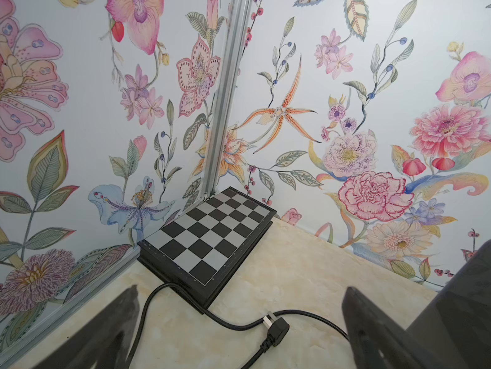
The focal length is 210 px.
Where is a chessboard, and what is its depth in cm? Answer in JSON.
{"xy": [200, 247], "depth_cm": 39.3}
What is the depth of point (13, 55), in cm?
19.7
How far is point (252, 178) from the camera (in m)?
0.63
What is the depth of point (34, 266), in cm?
28.2
